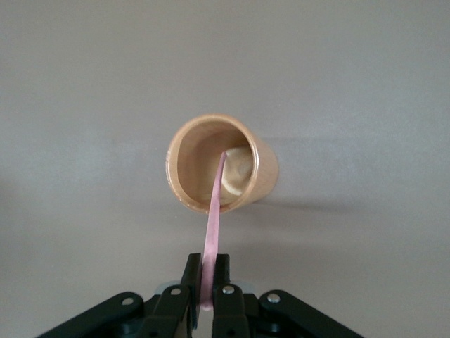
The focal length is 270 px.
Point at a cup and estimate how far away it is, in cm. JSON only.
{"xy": [197, 146], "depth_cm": 26.1}
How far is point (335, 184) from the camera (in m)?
0.32
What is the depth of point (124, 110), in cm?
40.0
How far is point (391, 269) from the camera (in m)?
0.30
